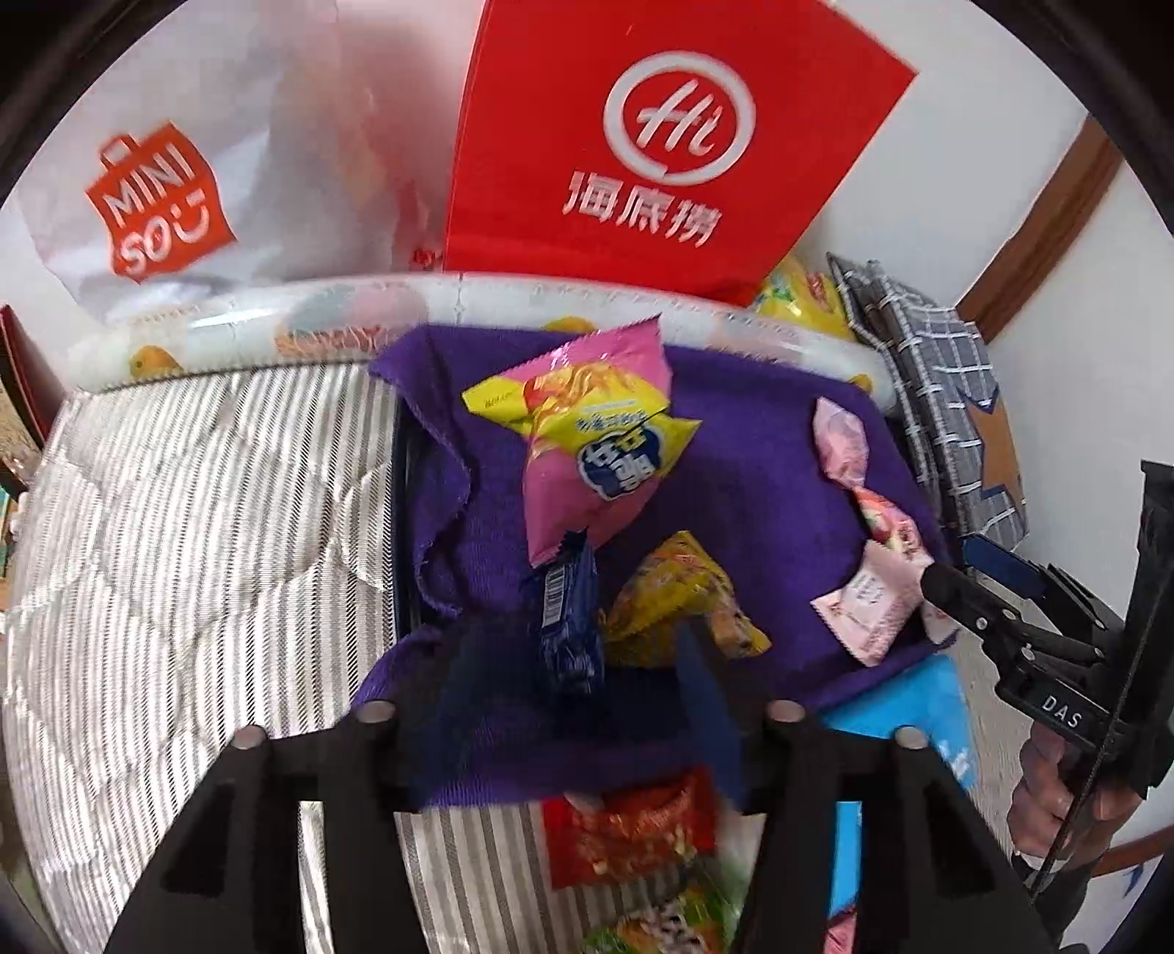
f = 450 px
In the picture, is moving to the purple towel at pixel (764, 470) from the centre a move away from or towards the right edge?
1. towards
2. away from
1. towards

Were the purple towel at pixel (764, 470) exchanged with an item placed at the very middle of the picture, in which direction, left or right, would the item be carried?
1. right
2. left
1. right

